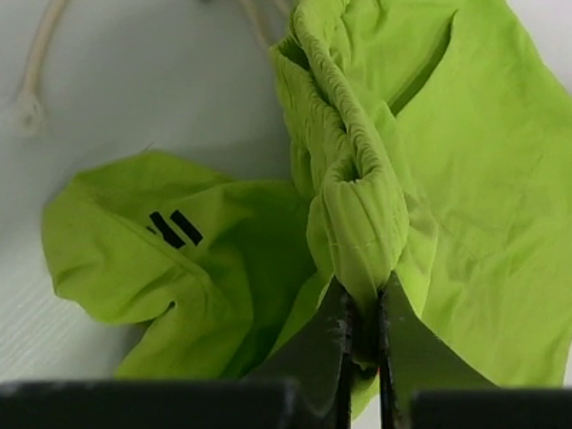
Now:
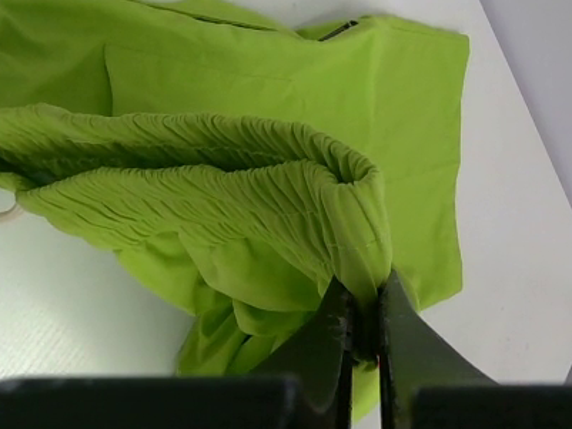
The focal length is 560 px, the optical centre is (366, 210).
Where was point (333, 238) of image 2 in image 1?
moved
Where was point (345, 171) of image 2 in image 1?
moved
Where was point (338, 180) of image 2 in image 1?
moved
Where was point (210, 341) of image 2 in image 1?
hidden
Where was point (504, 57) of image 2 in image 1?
out of view
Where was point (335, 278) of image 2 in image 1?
on the gripper
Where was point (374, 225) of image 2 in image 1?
moved
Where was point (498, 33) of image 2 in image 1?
out of view
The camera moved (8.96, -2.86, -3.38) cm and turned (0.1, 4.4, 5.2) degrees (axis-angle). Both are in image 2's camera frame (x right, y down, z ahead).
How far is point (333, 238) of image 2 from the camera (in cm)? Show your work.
In image 1: it moved, so can't triangulate
Depth ≈ 13.7 cm
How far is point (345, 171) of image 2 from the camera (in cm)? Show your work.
In image 1: it moved, so can't triangulate
Depth ≈ 14.8 cm
